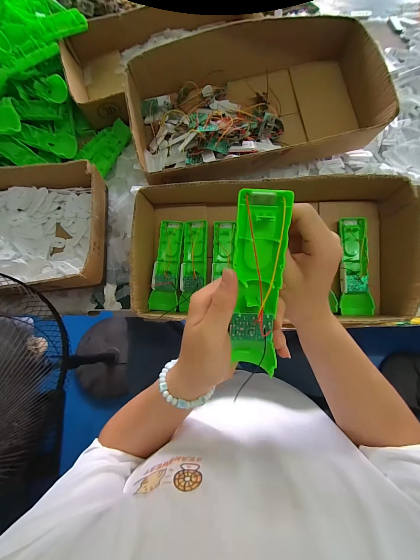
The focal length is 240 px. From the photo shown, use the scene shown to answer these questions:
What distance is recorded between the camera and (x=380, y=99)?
1.314ft

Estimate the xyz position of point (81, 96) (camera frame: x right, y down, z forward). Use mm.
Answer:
(-275, -391, 518)

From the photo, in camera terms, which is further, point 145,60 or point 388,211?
point 145,60

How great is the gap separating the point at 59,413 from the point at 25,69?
46.57 inches

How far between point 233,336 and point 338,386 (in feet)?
0.564

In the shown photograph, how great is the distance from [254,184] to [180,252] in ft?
0.542

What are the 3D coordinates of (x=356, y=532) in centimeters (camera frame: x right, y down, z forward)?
(9.9, 17.0, 16.4)

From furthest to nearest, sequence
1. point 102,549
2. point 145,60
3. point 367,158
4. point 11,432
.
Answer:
point 367,158
point 145,60
point 11,432
point 102,549

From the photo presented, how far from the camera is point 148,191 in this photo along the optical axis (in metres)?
0.395

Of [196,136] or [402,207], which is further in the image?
[196,136]

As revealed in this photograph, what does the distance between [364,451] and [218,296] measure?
26.2cm

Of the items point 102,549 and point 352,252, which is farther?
point 352,252

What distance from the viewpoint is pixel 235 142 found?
410 mm

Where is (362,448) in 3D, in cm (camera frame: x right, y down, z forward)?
(17.7, 19.7, 28.3)

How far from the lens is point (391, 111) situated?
379 mm

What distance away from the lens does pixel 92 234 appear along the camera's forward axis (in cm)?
39.5

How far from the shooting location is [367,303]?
0.394 metres

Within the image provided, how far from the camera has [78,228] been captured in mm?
461

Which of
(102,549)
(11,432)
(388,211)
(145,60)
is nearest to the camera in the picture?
(102,549)

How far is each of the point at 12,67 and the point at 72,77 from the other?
103mm

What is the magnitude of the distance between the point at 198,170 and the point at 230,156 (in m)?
0.060

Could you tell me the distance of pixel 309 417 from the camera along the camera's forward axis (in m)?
0.329

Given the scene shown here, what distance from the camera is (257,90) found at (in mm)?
473
